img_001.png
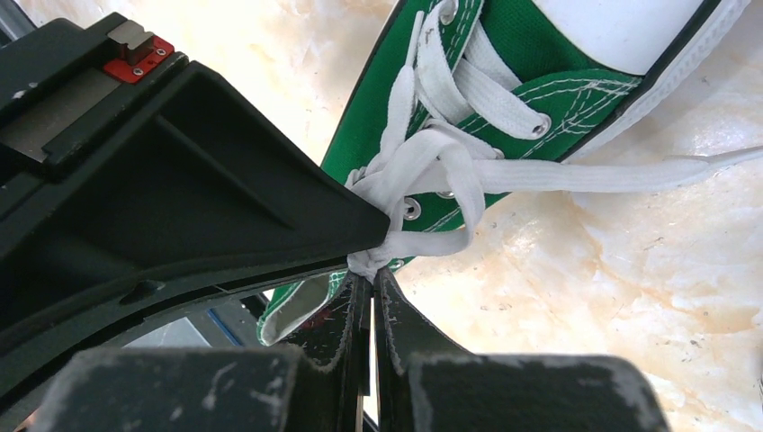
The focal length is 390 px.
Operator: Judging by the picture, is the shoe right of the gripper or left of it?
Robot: right
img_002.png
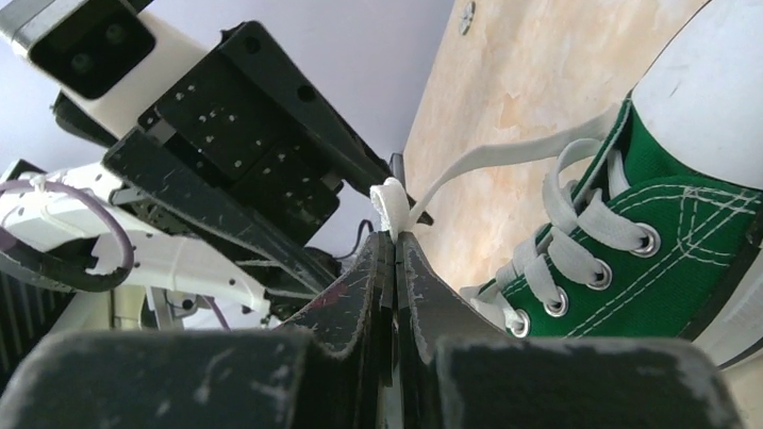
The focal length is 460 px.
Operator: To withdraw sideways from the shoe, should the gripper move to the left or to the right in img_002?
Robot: left
